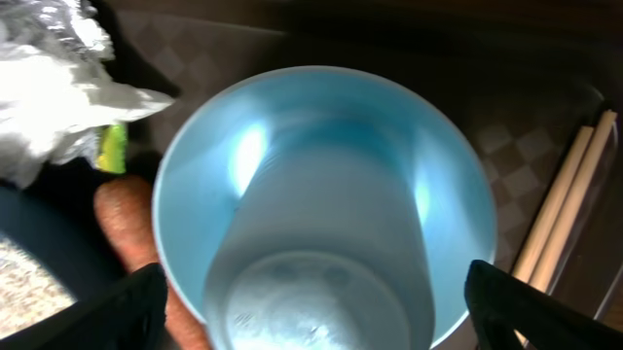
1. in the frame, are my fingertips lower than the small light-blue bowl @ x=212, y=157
Yes.
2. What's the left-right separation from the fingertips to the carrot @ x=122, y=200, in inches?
Something like 3.4 inches left.
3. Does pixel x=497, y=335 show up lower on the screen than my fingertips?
Yes.
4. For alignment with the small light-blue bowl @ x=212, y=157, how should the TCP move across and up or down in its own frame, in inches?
It's 1.4 inches left and 1.1 inches up in the gripper's frame.
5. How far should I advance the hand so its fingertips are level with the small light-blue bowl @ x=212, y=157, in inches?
Roughly 1.4 inches ahead of the tips.
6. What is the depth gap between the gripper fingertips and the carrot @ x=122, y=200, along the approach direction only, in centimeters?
Something like 5.3 centimeters.
